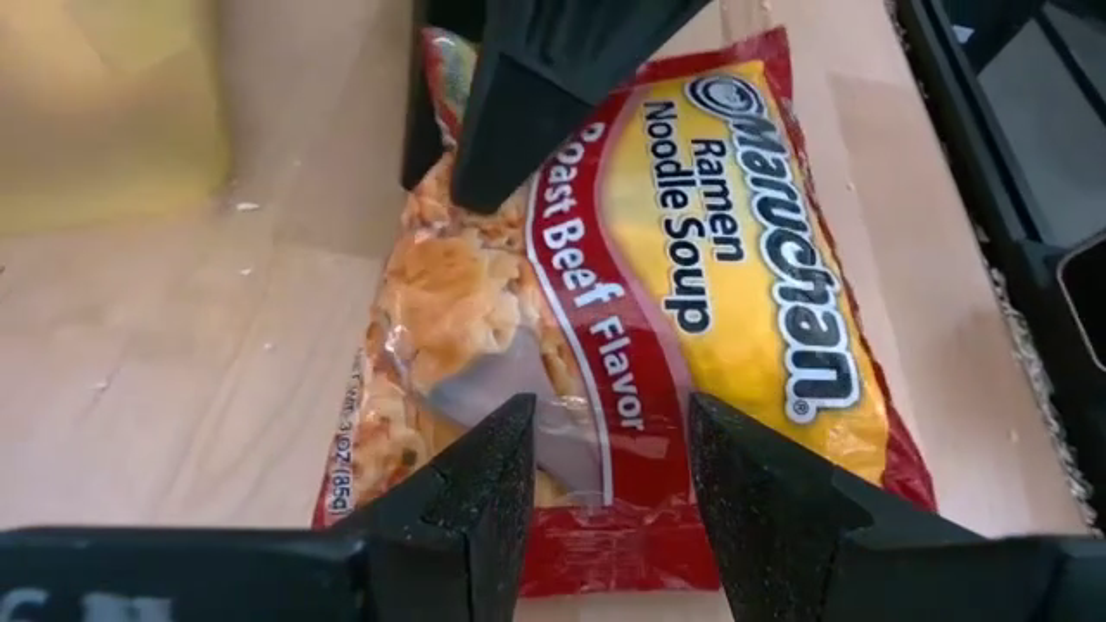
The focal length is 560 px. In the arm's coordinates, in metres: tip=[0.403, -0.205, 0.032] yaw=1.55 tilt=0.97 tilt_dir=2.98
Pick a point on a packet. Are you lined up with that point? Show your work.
Packet: pixel (693, 329)
Where the gripper would land if lowered vertically: (598, 431)
Gap right in the picture ≈ 0.018 m
Gap up in the picture ≈ 0.018 m
Picture right, in the arm's axes = (cos(yaw), sin(yaw)) = (cos(1.55), sin(1.55)) = (0.021, 1.000)
Picture up, in the arm's axes = (-sin(yaw), cos(yaw)) = (-1.000, 0.021)
Move = gap right · picture right + gap up · picture up = 0.018 · (0.021, 1.000) + 0.018 · (-1.000, 0.021) = (-0.018, 0.018) m
Goal = tip + move = (0.403, -0.205) + (-0.018, 0.018) = (0.385, -0.187) m
Length of the move = √((-0.018)² + 0.018²) = 0.025 m
Lined up (within 0.02 m)? 0.025 ≥ 0.02, so no
